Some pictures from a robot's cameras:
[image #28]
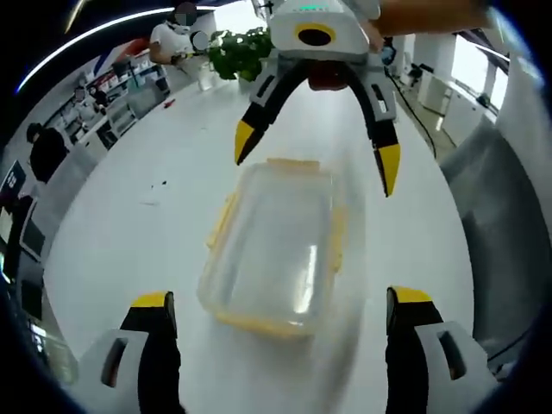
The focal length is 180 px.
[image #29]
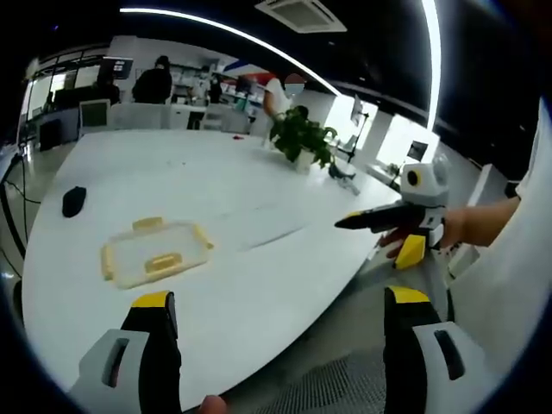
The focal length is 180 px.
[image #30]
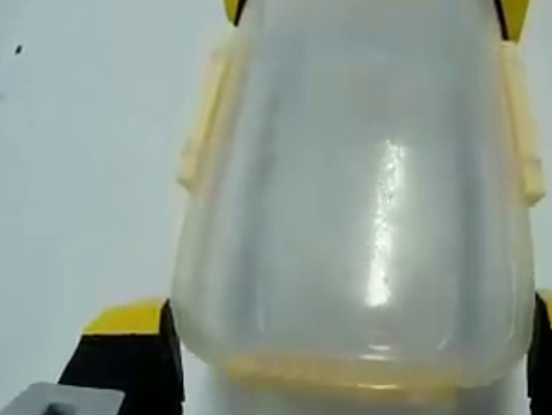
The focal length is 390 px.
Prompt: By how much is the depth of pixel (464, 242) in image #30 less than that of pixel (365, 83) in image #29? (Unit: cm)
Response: 391.7 centimeters.

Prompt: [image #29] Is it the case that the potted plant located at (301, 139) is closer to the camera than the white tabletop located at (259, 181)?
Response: No.

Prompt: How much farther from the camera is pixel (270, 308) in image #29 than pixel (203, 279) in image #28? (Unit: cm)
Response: 3.5 centimeters.

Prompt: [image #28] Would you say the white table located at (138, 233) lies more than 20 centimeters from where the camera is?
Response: Yes.

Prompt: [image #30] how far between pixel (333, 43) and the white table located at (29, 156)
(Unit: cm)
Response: ~24.6 centimeters.

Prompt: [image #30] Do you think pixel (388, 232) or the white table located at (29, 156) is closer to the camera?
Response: Pixel (388, 232).

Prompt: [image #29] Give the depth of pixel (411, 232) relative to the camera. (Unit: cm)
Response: ~18.1 centimeters.

